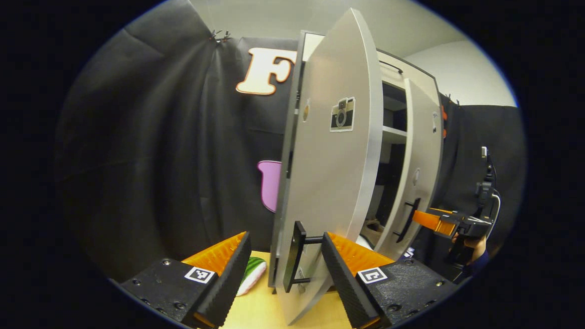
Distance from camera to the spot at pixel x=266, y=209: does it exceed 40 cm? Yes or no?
Yes.
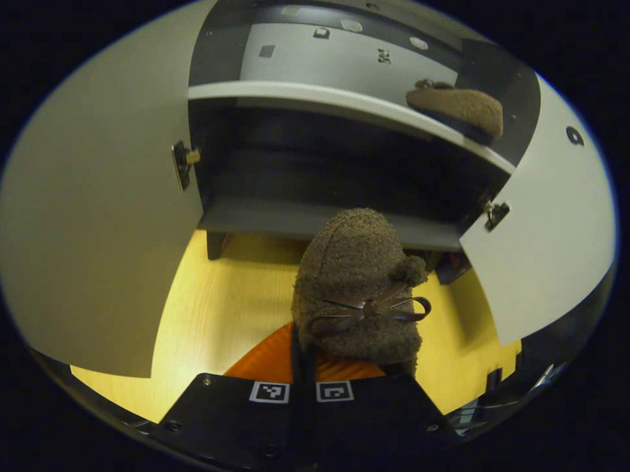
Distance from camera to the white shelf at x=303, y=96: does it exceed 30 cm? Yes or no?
No.
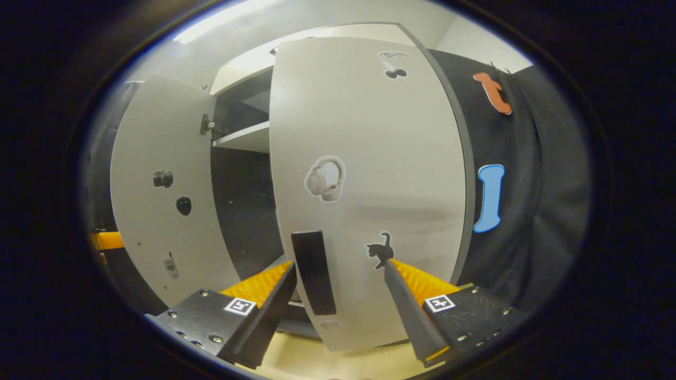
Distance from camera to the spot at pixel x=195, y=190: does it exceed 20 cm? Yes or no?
Yes.
